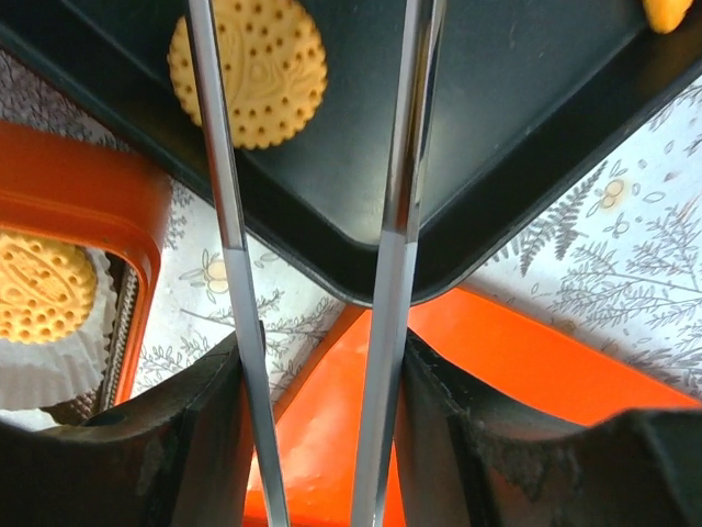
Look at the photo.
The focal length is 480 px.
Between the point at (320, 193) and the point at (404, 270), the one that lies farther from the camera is the point at (320, 193).
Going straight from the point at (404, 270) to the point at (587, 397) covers 25 centimeters.
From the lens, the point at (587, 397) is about 30 centimeters away.
